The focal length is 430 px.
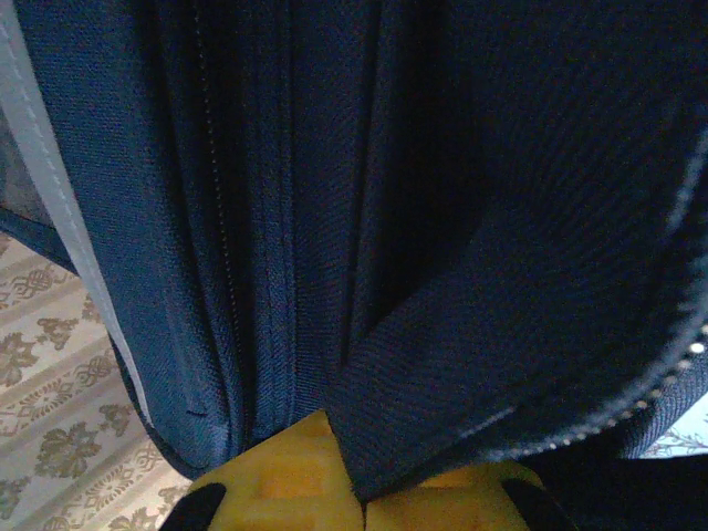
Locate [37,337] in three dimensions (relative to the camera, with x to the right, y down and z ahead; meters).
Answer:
(-0.418, 0.095, 0.557)

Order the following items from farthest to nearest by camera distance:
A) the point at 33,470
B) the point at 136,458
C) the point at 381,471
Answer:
the point at 136,458
the point at 33,470
the point at 381,471

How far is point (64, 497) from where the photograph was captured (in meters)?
0.530

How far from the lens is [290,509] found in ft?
0.193

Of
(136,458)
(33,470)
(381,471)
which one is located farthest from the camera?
(136,458)

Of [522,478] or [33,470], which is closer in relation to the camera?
[522,478]

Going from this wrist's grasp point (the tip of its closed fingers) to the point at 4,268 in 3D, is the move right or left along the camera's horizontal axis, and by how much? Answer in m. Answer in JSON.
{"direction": "left", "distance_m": 0.462}

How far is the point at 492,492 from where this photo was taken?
2.32 inches

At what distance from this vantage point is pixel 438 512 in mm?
59

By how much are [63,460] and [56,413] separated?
0.059 m

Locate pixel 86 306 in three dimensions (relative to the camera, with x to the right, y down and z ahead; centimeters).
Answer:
(-37.9, 5.9, 60.0)

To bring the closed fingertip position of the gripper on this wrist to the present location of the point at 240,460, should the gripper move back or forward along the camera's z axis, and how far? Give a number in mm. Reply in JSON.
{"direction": "back", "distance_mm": 24}

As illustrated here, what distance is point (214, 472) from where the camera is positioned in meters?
0.066

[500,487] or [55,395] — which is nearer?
[500,487]

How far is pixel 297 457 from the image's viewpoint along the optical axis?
0.071 meters

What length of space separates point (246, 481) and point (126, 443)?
0.634 m

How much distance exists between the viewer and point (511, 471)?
64 millimetres

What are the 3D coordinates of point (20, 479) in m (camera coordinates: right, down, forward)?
(-0.403, 0.257, 0.512)

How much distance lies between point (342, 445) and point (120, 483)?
0.642m

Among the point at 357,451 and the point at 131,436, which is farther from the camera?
the point at 131,436

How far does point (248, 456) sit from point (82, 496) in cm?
63.0

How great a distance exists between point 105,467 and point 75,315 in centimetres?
20.6

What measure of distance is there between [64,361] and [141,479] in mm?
190

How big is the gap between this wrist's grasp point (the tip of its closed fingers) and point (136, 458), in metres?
0.620

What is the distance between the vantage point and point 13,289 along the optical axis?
0.558 meters

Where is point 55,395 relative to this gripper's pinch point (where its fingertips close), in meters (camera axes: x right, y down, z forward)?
(-0.391, 0.133, 0.459)

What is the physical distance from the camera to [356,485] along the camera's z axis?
0.061 metres
